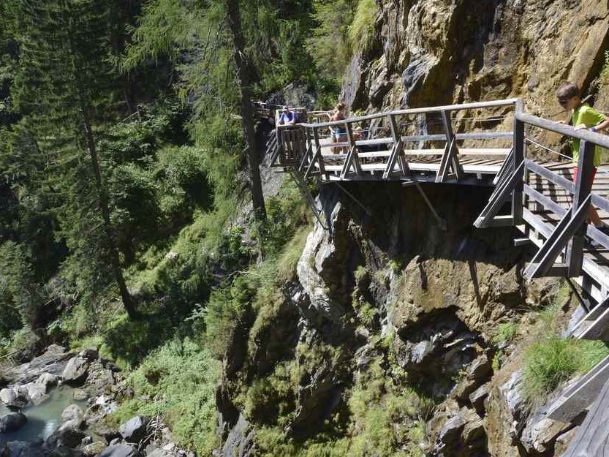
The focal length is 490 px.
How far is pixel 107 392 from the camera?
19.8 metres

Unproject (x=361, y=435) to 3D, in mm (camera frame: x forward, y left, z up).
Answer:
(11271, -1326, -4798)

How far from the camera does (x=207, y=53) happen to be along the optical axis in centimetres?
1470

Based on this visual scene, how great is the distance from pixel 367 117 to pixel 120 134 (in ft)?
68.8

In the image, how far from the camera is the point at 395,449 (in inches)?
401

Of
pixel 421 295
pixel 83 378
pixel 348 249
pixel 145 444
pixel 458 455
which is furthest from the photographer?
pixel 83 378

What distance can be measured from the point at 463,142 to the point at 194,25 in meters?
8.94

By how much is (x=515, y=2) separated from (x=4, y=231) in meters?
33.7

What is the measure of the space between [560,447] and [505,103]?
4.22 m

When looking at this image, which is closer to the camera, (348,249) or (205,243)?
(348,249)

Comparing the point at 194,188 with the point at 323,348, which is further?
the point at 194,188

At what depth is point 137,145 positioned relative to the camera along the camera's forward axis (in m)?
29.2

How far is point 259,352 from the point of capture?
13.6 metres

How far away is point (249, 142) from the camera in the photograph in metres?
15.4

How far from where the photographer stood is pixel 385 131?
13343 mm

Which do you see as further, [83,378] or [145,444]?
[83,378]

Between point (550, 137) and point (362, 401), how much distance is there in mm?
7065

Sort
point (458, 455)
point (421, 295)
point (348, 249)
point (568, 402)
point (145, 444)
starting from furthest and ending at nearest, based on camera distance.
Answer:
point (145, 444), point (348, 249), point (421, 295), point (458, 455), point (568, 402)

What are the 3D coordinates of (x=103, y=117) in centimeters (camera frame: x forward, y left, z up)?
(2272, 916, 507)

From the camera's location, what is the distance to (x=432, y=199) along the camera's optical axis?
973 cm

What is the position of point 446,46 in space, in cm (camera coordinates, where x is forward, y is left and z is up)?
(1042, -304, 389)

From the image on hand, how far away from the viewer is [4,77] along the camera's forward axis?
41.9 m

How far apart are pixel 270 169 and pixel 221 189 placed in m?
5.20
